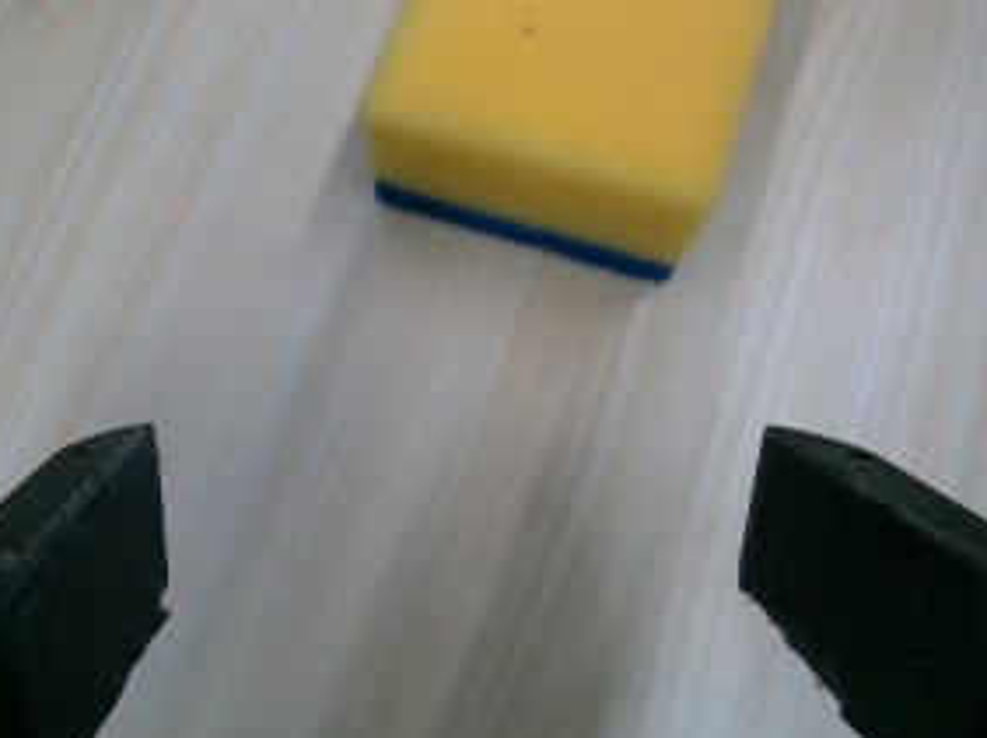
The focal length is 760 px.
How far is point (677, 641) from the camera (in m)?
0.152
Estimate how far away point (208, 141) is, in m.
0.187
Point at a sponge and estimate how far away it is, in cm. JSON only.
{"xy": [575, 113], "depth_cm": 14.0}
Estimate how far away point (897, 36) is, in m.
0.178
